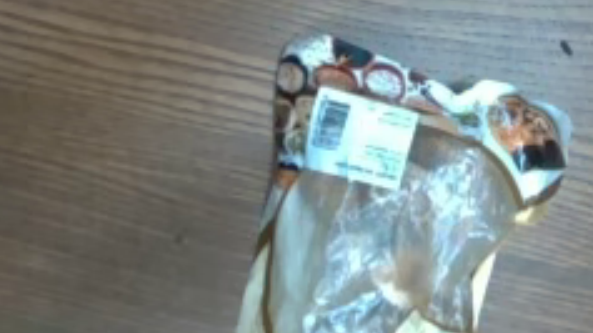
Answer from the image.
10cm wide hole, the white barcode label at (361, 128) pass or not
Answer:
Yes
